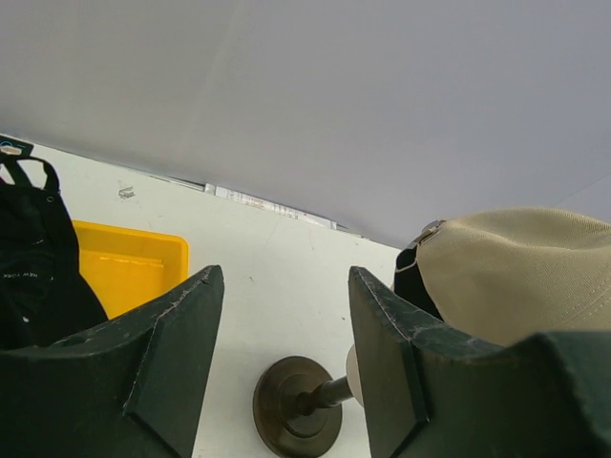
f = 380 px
Quick one: depth of the point at <555, 309>? Report lengths in inches. No need to be exact. Answer: Roughly 9 inches
From where the camera stands, is the point at <301, 240> or the point at <430, 278> closer? Answer: The point at <430, 278>
Distance of the point at <458, 127> from the lens? Report lengths in inches. No need to be exact. Answer: Roughly 27 inches
How far does the point at <435, 112> lie from the point of view of this shot? Report lengths in inches. No need to be exact. Answer: Roughly 26 inches
Depth estimate for the point at <471, 219>, please. Report lengths in inches. No need to be exact. Answer: Roughly 13 inches
is the point at <59, 104> further away than 37 inches from cam Answer: No
If I drew a straight line from the point at <435, 112> to the point at <301, 240>, how long would it be? Report lengths in inches. No need to be exact. Answer: Roughly 14 inches
